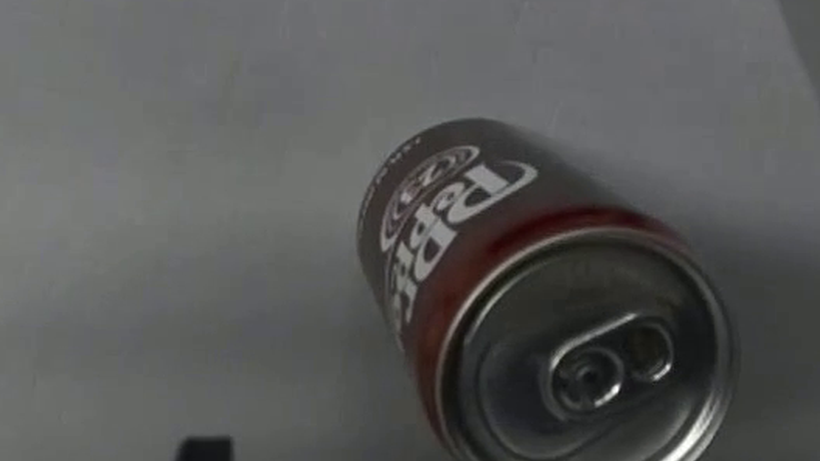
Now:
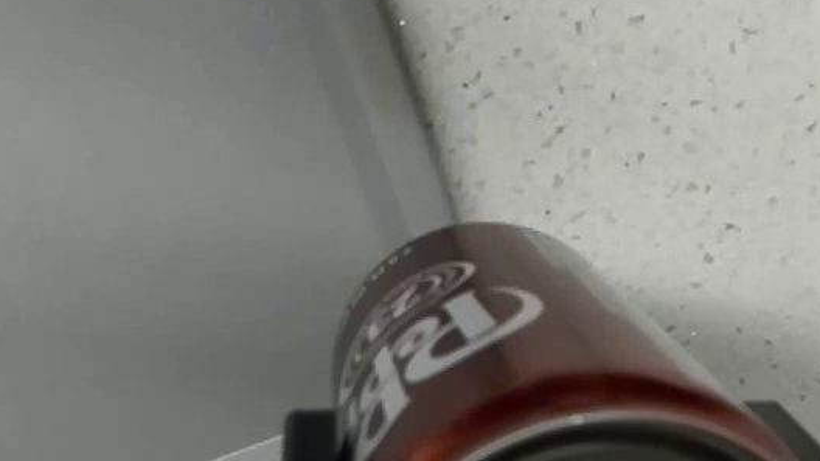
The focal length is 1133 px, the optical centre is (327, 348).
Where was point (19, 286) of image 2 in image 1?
hidden
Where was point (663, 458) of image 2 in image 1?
moved
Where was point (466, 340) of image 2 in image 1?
moved
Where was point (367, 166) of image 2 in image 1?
out of view
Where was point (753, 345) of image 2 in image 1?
out of view
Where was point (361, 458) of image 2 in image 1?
on the gripper
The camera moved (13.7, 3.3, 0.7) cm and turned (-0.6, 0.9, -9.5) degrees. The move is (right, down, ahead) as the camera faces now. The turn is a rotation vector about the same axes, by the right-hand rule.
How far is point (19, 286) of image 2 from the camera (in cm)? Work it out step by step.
Same point in image 1: hidden, so can't triangulate
Depth ~ 30.8 cm
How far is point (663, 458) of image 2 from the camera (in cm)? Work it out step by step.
Same point in image 1: it moved, so can't triangulate
Depth ~ 12.8 cm
